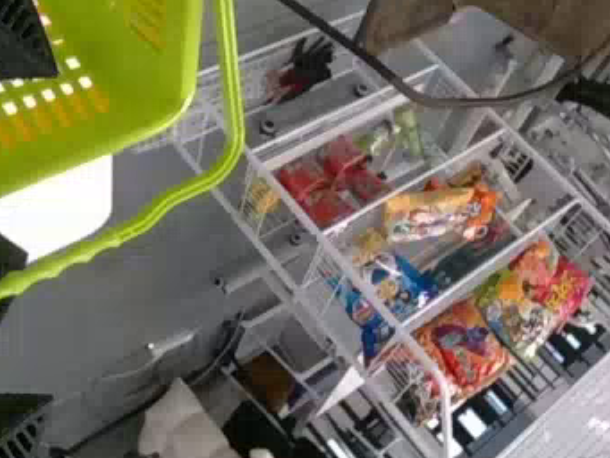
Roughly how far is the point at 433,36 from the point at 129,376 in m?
2.039

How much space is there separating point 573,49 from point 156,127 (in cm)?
153.5

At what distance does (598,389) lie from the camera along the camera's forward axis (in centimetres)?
182.9

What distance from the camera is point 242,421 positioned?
346.5 cm

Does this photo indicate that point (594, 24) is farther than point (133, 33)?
Yes

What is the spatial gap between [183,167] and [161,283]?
2.289ft

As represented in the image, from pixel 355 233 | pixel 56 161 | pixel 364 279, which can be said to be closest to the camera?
pixel 56 161

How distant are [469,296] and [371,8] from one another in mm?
786

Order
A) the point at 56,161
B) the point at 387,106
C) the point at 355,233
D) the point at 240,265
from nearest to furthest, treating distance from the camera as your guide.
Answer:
the point at 56,161
the point at 355,233
the point at 387,106
the point at 240,265

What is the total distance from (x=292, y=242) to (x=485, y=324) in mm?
1669

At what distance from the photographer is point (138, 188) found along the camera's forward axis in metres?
2.251

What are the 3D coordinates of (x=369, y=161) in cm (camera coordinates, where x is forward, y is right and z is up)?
(192.2, 17.5, 18.2)

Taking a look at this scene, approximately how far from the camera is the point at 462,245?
2.015 m

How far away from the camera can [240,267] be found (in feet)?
10.608

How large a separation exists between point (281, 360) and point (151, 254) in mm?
1601

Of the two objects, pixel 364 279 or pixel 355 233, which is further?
pixel 355 233

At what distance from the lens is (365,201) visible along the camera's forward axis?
1.874 metres

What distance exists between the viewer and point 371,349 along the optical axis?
1671 mm

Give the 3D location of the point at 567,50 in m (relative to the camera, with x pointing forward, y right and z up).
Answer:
(1.732, 0.645, 0.437)

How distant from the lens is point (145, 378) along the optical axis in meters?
3.448

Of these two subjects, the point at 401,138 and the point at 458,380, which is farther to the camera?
the point at 401,138

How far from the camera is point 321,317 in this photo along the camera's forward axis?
5.688 ft

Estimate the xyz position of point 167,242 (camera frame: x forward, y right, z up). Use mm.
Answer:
(2627, -515, -50)
